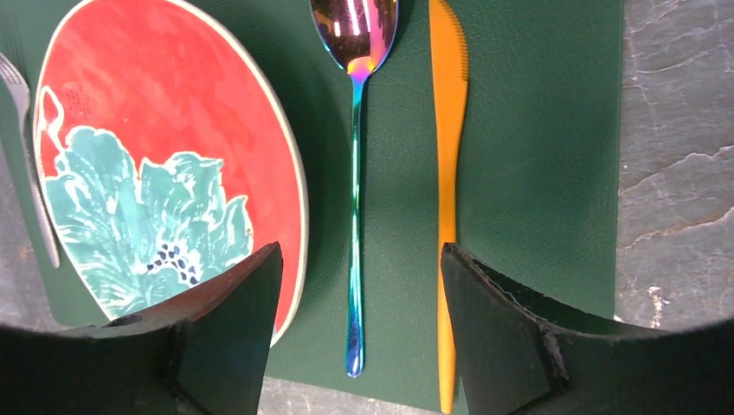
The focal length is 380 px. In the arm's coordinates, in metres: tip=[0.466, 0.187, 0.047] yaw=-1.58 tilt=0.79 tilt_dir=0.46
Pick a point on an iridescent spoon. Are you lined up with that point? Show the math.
Iridescent spoon: pixel (355, 23)
Going straight down, the gripper lands at: (391, 230)
Error right in the image ≈ -0.008 m
Error up in the image ≈ 0.088 m
Image right, in the arm's axes = (cos(yaw), sin(yaw)) = (cos(-1.58), sin(-1.58)) = (-0.009, -1.000)
Image up, in the arm's axes = (-sin(yaw), cos(yaw)) = (1.000, -0.009)
Move = error right * image right + error up * image up = -0.008 * (-0.009, -1.000) + 0.088 * (1.000, -0.009) = (0.088, 0.007) m
Target = tip + move = (0.466, 0.187) + (0.088, 0.007) = (0.554, 0.194) m
Length of the move = sqrt(0.088^2 + 0.007^2) = 0.088 m
Lined up (within 0.02 m)? 0.088 >= 0.02, so no
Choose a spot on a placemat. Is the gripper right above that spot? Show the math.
Placemat: pixel (538, 168)
Going straight down, the gripper lands at: (391, 230)
Error right in the image ≈ 0.062 m
Error up in the image ≈ 0.033 m
Image right, in the arm's axes = (cos(yaw), sin(yaw)) = (cos(-1.58), sin(-1.58)) = (-0.009, -1.000)
Image up, in the arm's axes = (-sin(yaw), cos(yaw)) = (1.000, -0.009)
Move = error right * image right + error up * image up = 0.062 * (-0.009, -1.000) + 0.033 * (1.000, -0.009) = (0.032, -0.062) m
Target = tip + move = (0.466, 0.187) + (0.032, -0.062) = (0.498, 0.125) m
Length of the move = sqrt(0.032^2 + (-0.062)^2) = 0.070 m
Lined up (within 0.02 m)? 0.070 >= 0.02, so no
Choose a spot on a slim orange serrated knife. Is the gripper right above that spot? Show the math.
Slim orange serrated knife: pixel (449, 54)
Going straight down, the gripper lands at: (391, 230)
Error right in the image ≈ 0.026 m
Error up in the image ≈ 0.077 m
Image right, in the arm's axes = (cos(yaw), sin(yaw)) = (cos(-1.58), sin(-1.58)) = (-0.009, -1.000)
Image up, in the arm's axes = (-sin(yaw), cos(yaw)) = (1.000, -0.009)
Move = error right * image right + error up * image up = 0.026 * (-0.009, -1.000) + 0.077 * (1.000, -0.009) = (0.077, -0.027) m
Target = tip + move = (0.466, 0.187) + (0.077, -0.027) = (0.543, 0.160) m
Length of the move = sqrt(0.077^2 + (-0.027)^2) = 0.082 m
Lined up (within 0.02 m)? 0.082 >= 0.02, so no
